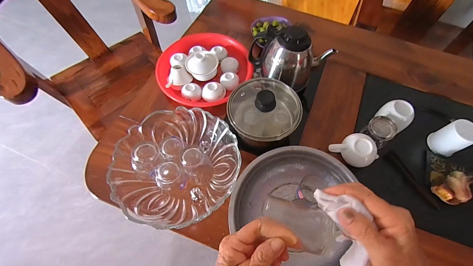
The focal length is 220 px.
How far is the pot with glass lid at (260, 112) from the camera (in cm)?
51.4
